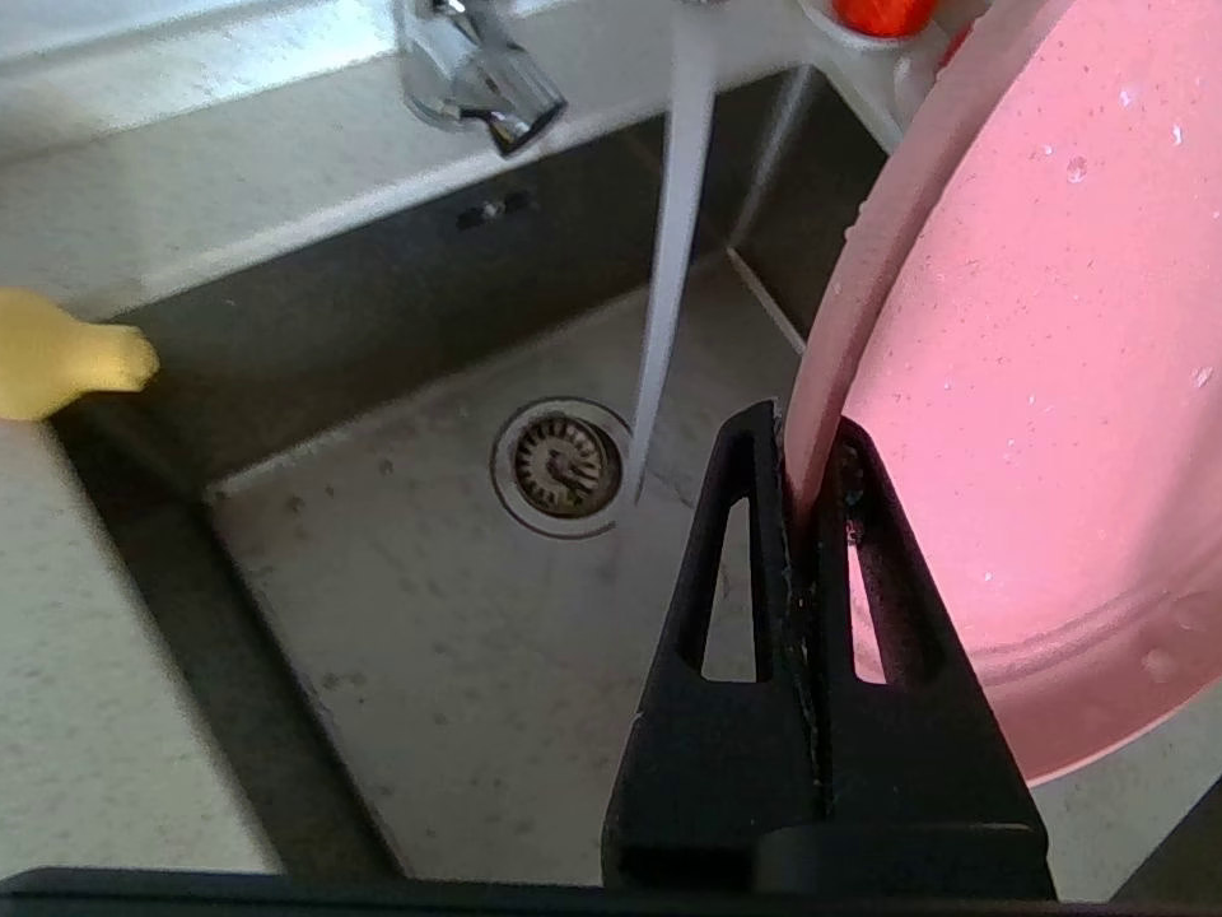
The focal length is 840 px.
If a torch held at the camera lights two identical objects, which ends up lit more weakly, the drain strainer or the tap? Answer in JSON. Answer: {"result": "the drain strainer"}
Towing the drain strainer and the tap away from the lens together, is the drain strainer the trailing one? Answer in JSON. Answer: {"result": "no"}
Calling sorted(objects, key=lambda o: o.y) on pixel coordinates with y pointing down, which is last, the tap or the drain strainer? Answer in JSON. Answer: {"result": "the drain strainer"}
